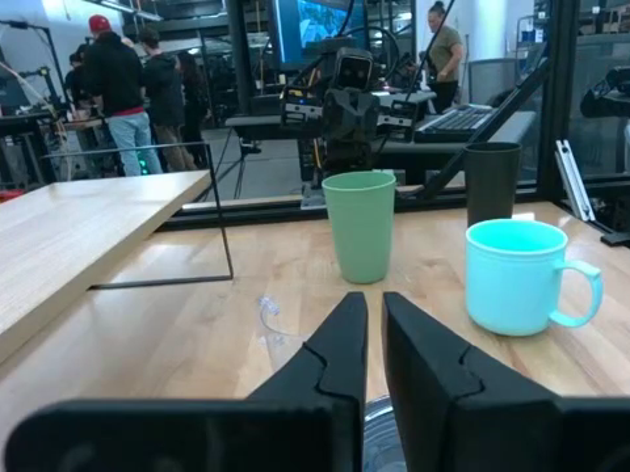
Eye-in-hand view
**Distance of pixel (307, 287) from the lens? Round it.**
52 cm from the camera.

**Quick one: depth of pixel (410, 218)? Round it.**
I'd say 72 cm.

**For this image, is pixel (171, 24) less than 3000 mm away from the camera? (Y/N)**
N

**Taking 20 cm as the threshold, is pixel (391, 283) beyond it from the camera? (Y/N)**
Y

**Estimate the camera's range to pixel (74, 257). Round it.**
About 28 cm.

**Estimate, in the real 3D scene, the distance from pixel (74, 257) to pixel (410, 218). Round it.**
Looks like 55 cm.

